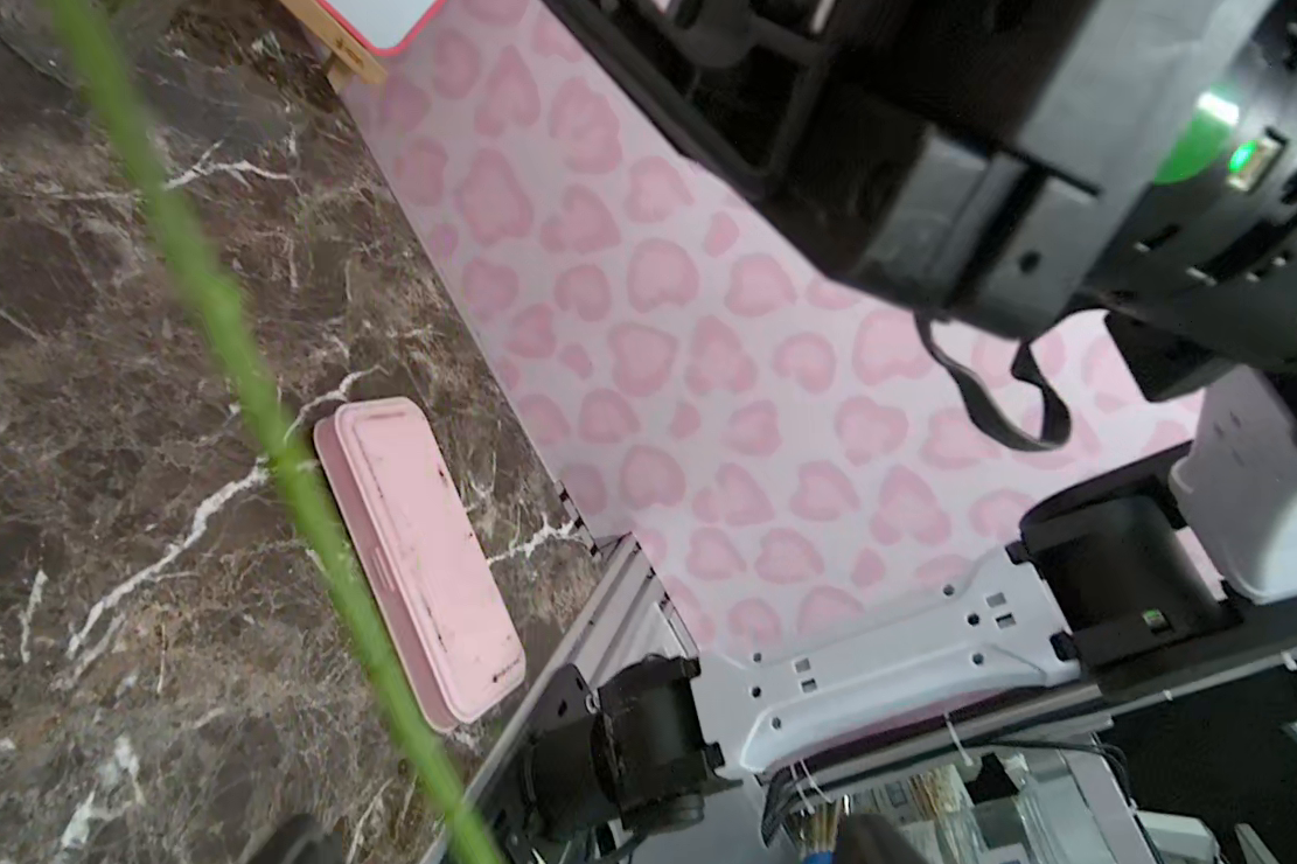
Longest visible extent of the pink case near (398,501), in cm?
Best guess, 20.3 centimeters.
